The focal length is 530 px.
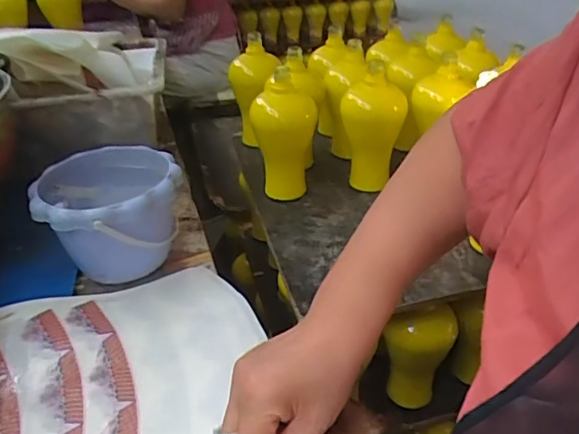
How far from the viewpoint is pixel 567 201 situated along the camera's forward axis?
0.802 feet

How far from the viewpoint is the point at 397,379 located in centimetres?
77.3

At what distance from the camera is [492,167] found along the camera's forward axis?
360 millimetres

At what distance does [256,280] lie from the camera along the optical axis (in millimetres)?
1155

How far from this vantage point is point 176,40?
2.166 m

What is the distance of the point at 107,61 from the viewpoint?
765mm

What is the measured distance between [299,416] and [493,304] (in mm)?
144

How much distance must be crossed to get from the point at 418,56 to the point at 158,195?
2.100 ft

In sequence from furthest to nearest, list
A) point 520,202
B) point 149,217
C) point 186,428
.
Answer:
1. point 149,217
2. point 186,428
3. point 520,202

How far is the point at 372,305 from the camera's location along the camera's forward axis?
37.3cm

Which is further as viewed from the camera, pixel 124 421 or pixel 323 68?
pixel 323 68

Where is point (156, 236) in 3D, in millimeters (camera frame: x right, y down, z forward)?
(-144, 22, 578)

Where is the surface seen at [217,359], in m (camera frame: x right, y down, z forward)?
(-0.068, 0.135, 0.506)

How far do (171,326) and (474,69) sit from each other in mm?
778

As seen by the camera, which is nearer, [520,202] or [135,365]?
[520,202]

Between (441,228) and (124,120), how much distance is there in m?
0.576

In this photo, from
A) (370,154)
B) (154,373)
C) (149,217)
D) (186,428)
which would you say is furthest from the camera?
(370,154)

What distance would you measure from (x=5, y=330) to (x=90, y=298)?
8.3 cm

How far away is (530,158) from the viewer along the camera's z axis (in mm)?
295

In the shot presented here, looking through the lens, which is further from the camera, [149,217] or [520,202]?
[149,217]

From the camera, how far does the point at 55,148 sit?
801 mm

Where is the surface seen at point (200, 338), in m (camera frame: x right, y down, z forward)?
(-0.089, 0.121, 0.532)

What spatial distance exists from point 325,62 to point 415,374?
2.212 ft
